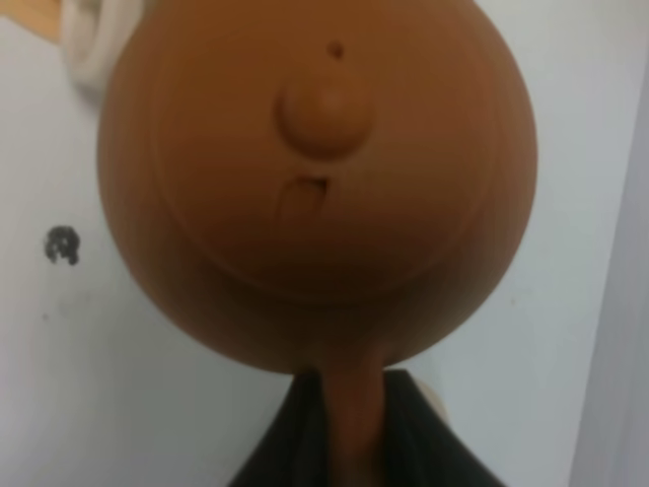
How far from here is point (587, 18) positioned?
33.7cm

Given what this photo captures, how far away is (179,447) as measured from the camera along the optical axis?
191 millimetres

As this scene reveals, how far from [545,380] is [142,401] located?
0.864ft

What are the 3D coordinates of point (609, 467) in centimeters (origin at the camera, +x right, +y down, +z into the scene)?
(19.5, 15.0, 42.0)

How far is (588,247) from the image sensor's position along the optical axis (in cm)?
38.0

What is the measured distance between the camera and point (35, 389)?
0.518 feet

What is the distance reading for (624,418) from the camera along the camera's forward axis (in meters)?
0.42

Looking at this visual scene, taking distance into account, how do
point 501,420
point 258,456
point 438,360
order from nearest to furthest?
point 258,456
point 438,360
point 501,420

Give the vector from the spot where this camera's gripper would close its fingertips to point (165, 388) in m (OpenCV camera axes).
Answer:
(-0.052, 0.012, 0.065)

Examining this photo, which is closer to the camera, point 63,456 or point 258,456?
point 258,456

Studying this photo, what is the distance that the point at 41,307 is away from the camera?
0.512 feet

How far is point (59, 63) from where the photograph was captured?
0.15 m

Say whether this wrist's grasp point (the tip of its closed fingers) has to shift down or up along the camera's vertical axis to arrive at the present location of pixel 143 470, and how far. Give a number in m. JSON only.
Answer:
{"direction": "down", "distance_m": 0.036}

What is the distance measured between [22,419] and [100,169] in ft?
0.22

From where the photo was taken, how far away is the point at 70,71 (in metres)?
0.15

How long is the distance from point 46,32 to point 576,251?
1.037ft

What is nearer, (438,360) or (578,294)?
(438,360)

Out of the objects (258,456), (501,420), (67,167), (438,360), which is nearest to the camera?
(258,456)

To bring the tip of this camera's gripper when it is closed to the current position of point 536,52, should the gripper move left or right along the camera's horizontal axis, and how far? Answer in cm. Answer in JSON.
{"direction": "right", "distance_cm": 10.1}

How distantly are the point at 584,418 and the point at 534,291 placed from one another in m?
0.15

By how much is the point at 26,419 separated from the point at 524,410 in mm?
276

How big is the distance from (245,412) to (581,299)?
25.8cm

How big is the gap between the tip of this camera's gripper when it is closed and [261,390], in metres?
0.10

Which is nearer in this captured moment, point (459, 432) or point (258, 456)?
point (258, 456)

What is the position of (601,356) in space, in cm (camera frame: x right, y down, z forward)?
(19.4, 7.6, 43.0)

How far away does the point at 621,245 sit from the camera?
426 millimetres

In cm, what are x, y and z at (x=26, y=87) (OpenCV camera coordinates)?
(-7.0, -3.8, 14.6)
